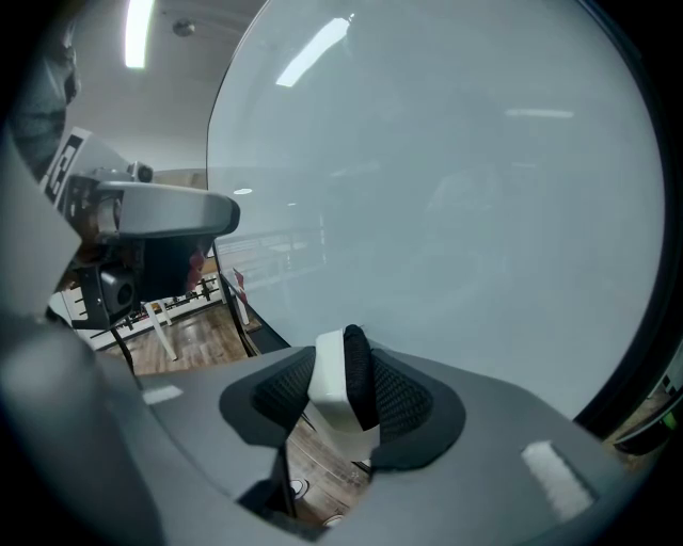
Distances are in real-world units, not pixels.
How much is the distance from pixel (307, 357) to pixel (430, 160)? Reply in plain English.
My estimate is 0.136 m.
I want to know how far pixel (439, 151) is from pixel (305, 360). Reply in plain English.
Best guess: 0.142 m.
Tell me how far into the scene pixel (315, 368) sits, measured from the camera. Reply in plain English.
The depth is 0.098 m.
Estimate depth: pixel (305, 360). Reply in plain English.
I'd say 0.094 m.
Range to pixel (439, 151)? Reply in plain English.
Looks like 0.064 m.
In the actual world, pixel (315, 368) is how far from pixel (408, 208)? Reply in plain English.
They're about 0.116 m apart.
